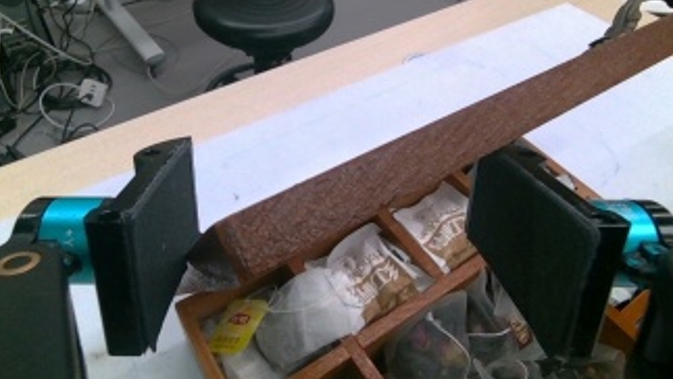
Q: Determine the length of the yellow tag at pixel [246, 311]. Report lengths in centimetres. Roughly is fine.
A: 3
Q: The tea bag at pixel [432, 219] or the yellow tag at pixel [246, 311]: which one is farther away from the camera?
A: tea bag
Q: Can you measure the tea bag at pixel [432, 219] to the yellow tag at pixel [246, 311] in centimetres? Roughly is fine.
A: 12
